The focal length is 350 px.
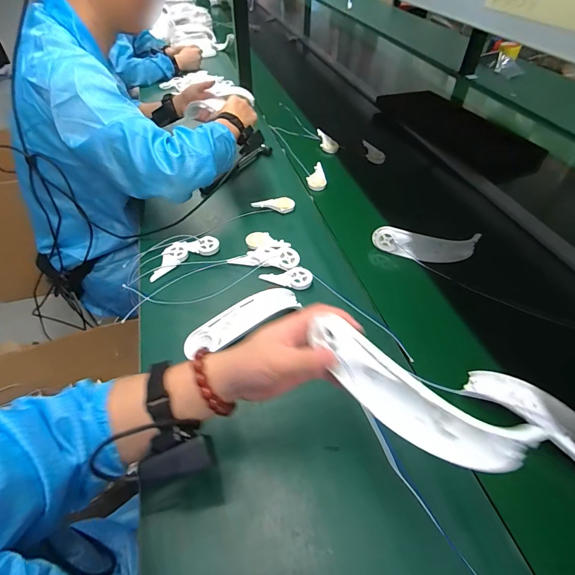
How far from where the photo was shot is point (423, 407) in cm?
29.2

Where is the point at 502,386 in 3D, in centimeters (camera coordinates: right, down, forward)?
(29.1, 13.4, 47.4)

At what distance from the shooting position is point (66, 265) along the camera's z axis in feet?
2.75

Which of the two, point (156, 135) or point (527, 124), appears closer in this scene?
point (156, 135)

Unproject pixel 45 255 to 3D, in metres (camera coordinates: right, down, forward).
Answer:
(-0.616, -0.082, 0.872)

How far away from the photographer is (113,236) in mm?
837

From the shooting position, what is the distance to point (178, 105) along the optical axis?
3.072 feet

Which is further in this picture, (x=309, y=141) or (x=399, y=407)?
(x=309, y=141)

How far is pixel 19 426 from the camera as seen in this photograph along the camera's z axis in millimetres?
287

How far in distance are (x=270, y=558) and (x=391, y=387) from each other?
23.5 centimetres

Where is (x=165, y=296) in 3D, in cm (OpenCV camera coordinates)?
(-21.8, 1.5, 61.5)

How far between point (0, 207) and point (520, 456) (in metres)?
1.58

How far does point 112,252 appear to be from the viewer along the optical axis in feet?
2.85

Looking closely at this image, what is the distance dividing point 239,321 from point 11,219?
1.21m

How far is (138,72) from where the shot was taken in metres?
1.26

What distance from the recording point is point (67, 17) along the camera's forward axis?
2.062 feet

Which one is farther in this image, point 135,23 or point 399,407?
point 135,23

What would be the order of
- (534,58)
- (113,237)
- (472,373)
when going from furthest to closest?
(534,58), (113,237), (472,373)

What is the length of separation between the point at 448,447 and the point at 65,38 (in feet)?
2.79

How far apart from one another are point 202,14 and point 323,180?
1.41m

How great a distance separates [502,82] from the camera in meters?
1.35

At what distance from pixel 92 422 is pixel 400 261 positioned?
582 millimetres

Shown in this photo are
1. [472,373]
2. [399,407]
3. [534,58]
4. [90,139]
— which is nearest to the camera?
[399,407]
